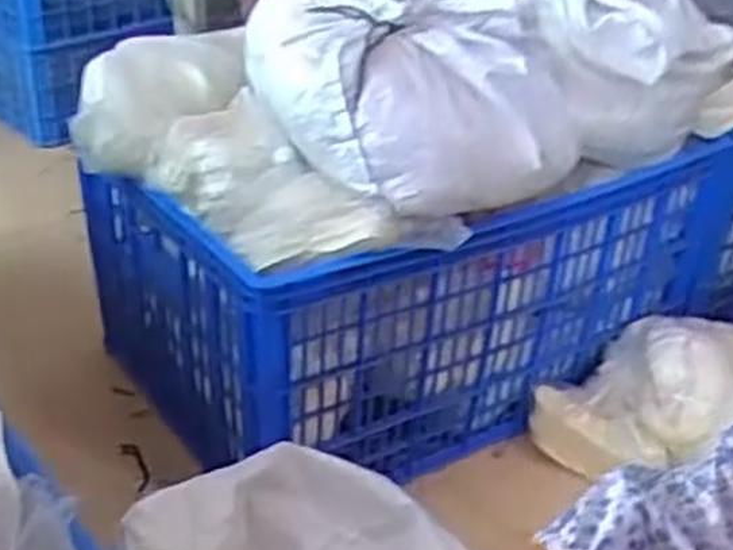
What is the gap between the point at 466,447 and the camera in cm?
179.4

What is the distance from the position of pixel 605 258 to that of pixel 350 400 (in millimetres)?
524

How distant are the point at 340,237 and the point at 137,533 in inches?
19.43

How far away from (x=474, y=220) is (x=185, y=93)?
0.579 meters

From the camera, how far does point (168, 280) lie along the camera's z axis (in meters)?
1.597

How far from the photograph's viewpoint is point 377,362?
156.8 centimetres

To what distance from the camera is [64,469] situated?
173.9cm

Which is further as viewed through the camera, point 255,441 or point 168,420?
point 168,420

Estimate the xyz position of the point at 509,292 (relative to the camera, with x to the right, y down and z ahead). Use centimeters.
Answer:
(23.5, 2.9, 165.9)

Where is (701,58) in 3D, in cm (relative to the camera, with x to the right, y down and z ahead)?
(53.8, -34.7, 163.9)

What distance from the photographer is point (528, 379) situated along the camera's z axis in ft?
5.943

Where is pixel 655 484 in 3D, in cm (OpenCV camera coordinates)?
(12.1, 8.8, 42.3)

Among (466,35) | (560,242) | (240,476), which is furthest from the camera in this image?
(560,242)

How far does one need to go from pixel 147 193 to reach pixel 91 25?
1.212 m

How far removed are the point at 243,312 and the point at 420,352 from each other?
341 millimetres

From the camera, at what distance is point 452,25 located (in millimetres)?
1494

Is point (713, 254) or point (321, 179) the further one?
point (713, 254)

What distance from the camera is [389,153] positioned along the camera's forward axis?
4.543 feet

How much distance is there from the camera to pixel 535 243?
1.636 meters

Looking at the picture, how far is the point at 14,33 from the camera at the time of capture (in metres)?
2.558

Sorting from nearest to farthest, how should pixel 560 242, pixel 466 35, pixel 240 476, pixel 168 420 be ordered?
1. pixel 240 476
2. pixel 466 35
3. pixel 560 242
4. pixel 168 420

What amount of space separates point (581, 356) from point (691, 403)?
21.4cm
